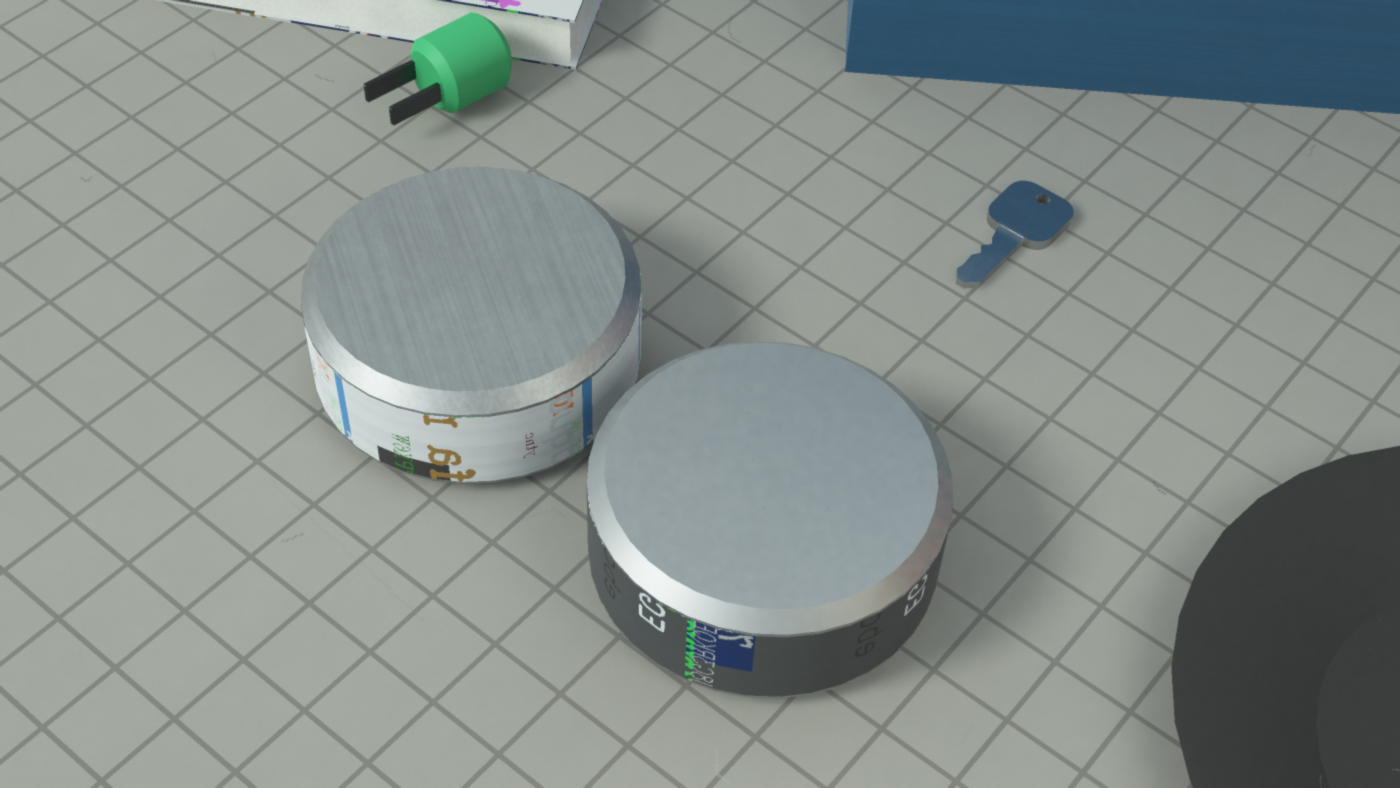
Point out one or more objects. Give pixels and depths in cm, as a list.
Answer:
- can (767, 518): 42.3 cm
- charger (448, 68): 54.0 cm

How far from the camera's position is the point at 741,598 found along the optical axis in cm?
40.9

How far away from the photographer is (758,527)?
42.2 centimetres

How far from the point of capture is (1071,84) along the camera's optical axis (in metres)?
0.572

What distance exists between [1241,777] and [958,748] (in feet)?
0.203

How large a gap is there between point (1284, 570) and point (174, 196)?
31.6cm

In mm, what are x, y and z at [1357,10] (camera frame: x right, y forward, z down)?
(190, 543, -111)

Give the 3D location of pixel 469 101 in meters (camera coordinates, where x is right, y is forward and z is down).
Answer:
(-0.068, 0.551, -0.086)

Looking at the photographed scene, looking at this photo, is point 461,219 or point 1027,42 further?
point 1027,42

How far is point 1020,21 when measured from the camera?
21.87 inches

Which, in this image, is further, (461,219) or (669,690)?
(461,219)

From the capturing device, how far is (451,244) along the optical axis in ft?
1.557

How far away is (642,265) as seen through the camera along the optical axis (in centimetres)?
52.0

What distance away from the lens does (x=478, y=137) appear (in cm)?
55.1

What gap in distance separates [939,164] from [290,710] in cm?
24.7

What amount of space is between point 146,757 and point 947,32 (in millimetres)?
308

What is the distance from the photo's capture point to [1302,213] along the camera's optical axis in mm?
542

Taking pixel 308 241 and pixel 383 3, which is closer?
pixel 308 241
